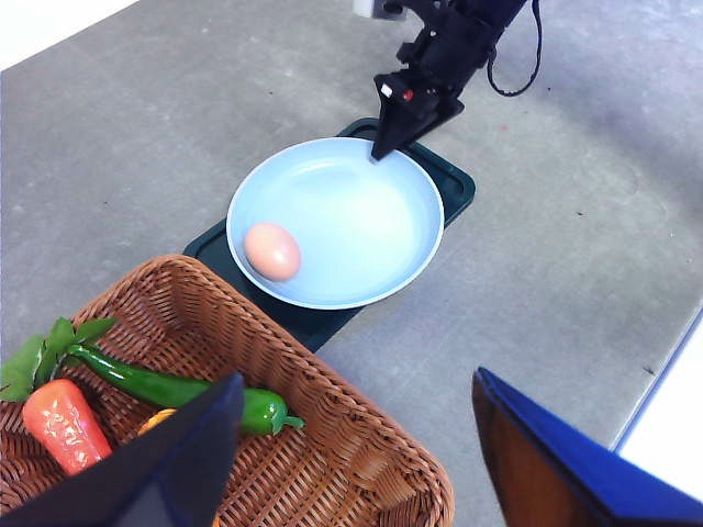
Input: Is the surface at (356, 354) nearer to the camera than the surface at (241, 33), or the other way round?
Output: The surface at (356, 354)
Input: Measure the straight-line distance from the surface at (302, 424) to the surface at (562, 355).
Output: 224 mm
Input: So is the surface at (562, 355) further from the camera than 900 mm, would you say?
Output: No
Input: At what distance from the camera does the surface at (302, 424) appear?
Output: 349 mm
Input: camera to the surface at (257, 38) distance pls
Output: 669 mm
